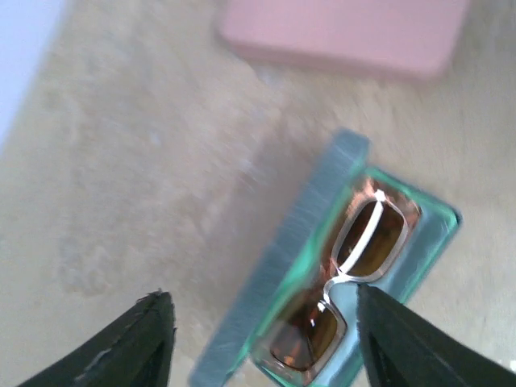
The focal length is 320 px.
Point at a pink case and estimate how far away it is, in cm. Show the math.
Pixel: (376, 38)
Endpoints: (225, 39), (457, 39)
Size in pixels = 457 - 225 = 232 px
Real size: about 15.5 cm
Depth = focal length * real size / size in pixels = 320 * 15.5 / 232 = 21.4 cm
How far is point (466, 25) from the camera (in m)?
0.21
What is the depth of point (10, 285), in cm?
33.8
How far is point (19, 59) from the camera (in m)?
0.34
